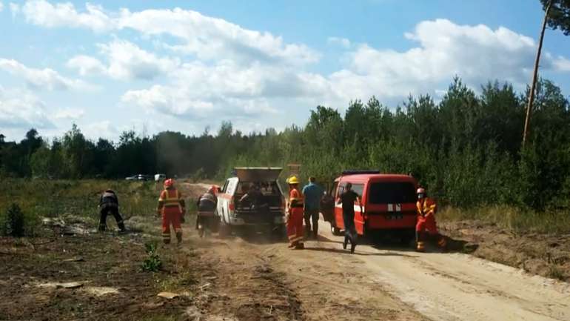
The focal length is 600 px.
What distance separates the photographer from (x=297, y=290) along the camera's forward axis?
33.7 ft

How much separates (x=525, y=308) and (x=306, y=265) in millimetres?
5170

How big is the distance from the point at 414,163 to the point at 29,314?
21.2 m

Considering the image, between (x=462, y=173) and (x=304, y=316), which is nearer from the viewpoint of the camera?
(x=304, y=316)

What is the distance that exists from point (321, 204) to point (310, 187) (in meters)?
2.78

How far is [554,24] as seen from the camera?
29.4 metres

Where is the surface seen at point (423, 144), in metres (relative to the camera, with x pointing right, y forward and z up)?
(8.32, 36.09, 0.93)

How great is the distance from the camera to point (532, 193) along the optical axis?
21094 mm

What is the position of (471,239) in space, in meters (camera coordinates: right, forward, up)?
(5.07, 16.33, -2.15)

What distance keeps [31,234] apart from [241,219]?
6.45 metres

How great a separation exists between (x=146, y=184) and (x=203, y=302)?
5756 cm

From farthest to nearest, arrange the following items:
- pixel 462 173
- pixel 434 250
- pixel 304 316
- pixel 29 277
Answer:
pixel 462 173
pixel 434 250
pixel 29 277
pixel 304 316

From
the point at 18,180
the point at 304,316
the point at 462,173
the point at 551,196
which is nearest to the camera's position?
the point at 304,316

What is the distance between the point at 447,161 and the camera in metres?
27.2

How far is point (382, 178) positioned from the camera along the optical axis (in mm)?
16562

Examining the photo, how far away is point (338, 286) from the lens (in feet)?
34.7

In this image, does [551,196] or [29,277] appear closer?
[29,277]

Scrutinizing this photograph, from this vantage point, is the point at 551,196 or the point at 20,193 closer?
the point at 551,196

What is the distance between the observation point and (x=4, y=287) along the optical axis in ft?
33.1

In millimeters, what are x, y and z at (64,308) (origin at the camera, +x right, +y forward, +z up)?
(-3144, 8562, -2096)

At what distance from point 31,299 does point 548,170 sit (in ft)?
58.1

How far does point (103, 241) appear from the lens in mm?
17500

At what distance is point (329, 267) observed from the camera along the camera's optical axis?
1259cm
